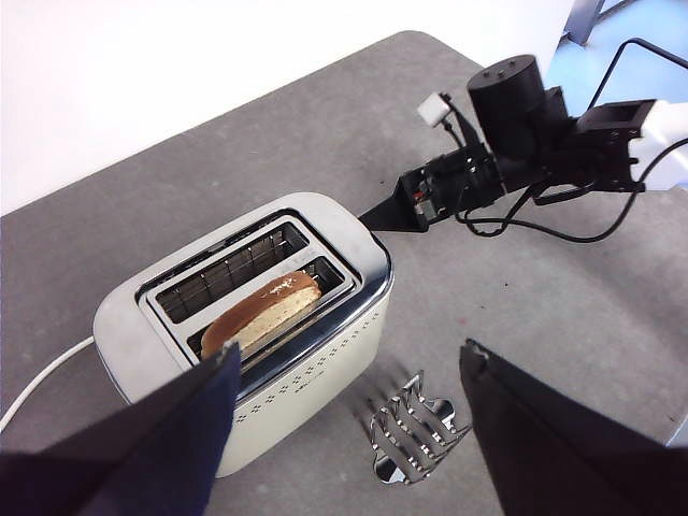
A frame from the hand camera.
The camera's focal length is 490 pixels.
> Guess how far the slice seen at (263, 312) is from the lens.
14.4 inches
> How much distance separates the camera from the toaster seen at (313, 367)?
16.5 inches
> Compare the surface at (641, 264) with the surface at (312, 284): which one is closer to the camera?
the surface at (312, 284)
> What distance separates the surface at (373, 47) from the camera?
38.8 inches
